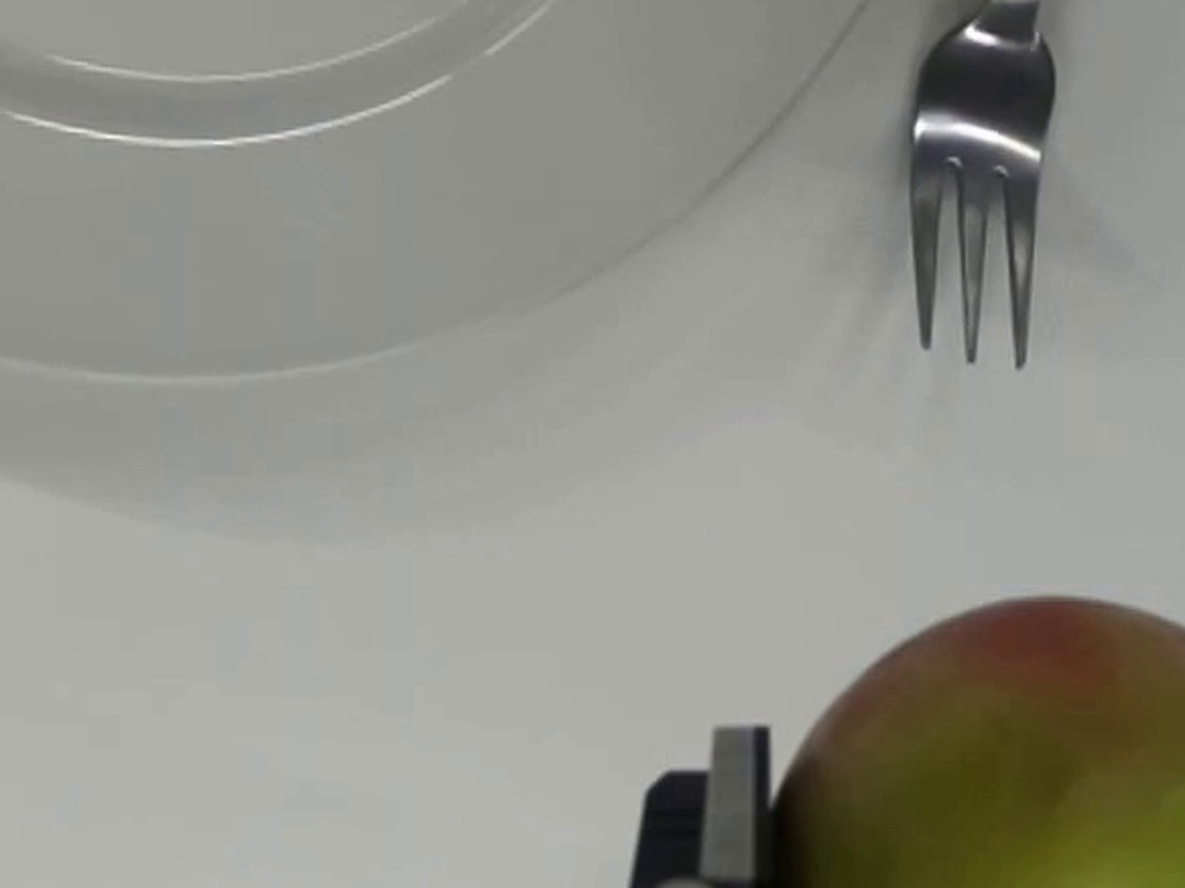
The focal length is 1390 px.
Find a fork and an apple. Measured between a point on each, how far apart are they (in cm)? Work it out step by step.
Fork: pixel (984, 100), depth ~ 24.6 cm
Apple: pixel (1076, 828), depth ~ 13.6 cm
Offset in the image plane ~ 11.3 cm
Depth offset = 24.6 - 13.6 = 11.0 cm
Distance = sqrt(offset in the image plane**2 + depth offset**2) = sqrt(11.3**2 + 11.0**2) = 15.8 cm
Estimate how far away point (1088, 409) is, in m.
0.27
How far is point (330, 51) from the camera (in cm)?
23.1
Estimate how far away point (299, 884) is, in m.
0.28
